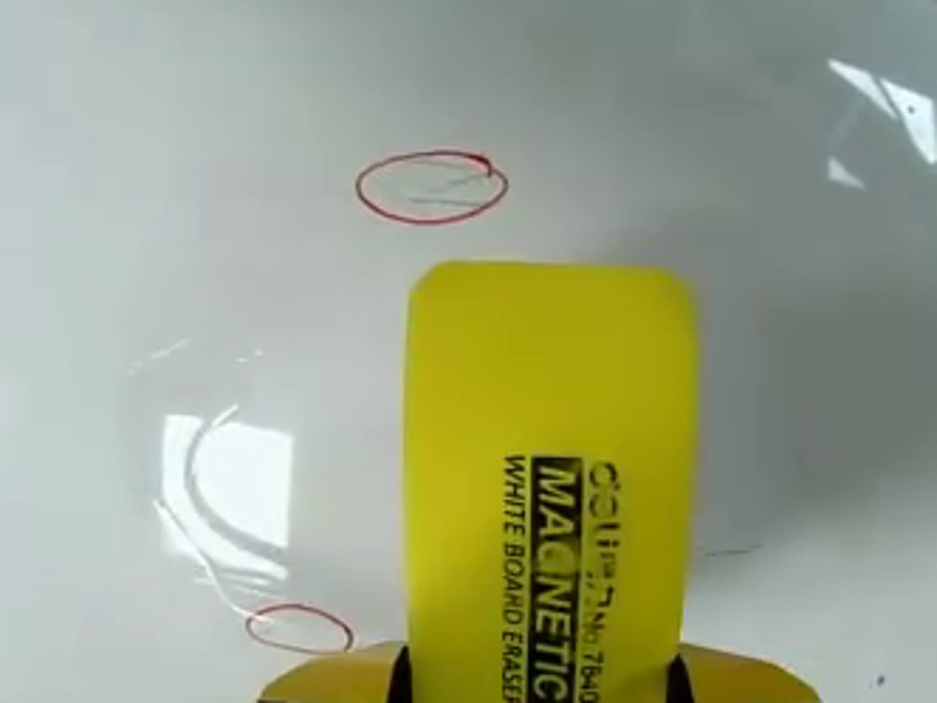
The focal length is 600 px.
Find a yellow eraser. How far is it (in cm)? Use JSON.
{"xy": [554, 382], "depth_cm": 8.9}
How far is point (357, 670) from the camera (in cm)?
8.4
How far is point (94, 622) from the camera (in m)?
0.182
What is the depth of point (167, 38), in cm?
17.2
